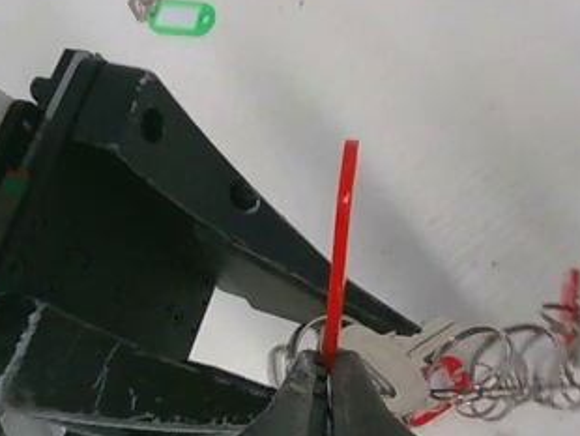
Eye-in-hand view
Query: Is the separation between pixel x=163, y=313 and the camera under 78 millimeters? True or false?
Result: False
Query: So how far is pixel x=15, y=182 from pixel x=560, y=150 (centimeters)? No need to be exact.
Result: 27 centimeters
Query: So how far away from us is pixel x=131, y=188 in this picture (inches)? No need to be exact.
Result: 7 inches
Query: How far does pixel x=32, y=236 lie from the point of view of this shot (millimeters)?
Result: 157 millimeters
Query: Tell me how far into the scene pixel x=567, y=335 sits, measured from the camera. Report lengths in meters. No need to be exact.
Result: 0.32 meters
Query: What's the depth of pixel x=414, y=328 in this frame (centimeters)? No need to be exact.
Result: 21 centimeters
